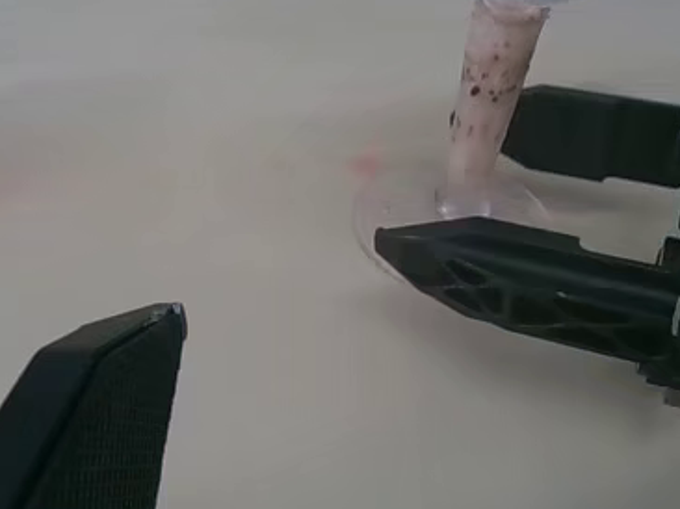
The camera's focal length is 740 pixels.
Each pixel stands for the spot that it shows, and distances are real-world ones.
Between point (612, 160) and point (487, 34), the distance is 8 cm.
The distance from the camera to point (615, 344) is 16 cm.
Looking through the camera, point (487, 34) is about 18 cm away.
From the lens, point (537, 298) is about 16 cm away.
